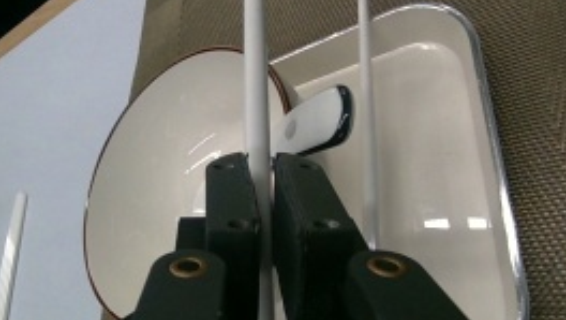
Q1. From this vantage point, how far off is the white tray at column 455, row 230?
Options: 22 millimeters | 181 millimeters | 89 millimeters | 44 millimeters
A1. 181 millimeters

Q2. depth check: the spot at column 526, row 129 vs the spot at column 335, row 56, which is farther
Options: the spot at column 335, row 56 | the spot at column 526, row 129
A2. the spot at column 335, row 56

Q3. Is the white bowl at column 187, row 175 less than 600 millimeters away from where the picture was taken?
Options: No | Yes
A3. Yes

